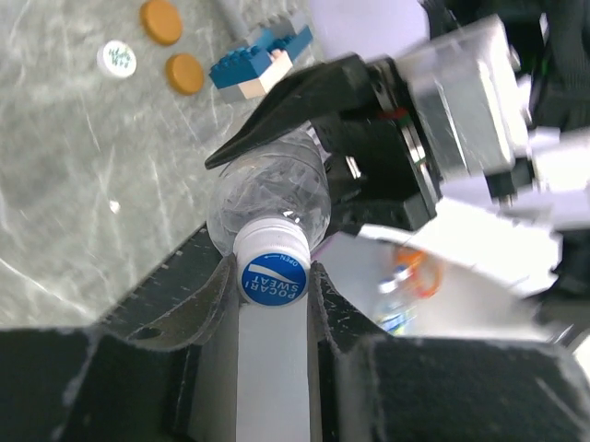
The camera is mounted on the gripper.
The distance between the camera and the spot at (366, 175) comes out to 8.7in.
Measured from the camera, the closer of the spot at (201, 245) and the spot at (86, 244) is the spot at (86, 244).
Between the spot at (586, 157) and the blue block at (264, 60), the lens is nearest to the spot at (586, 157).
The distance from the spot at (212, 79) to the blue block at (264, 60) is 2.5in.
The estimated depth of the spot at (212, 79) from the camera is 15.9in.
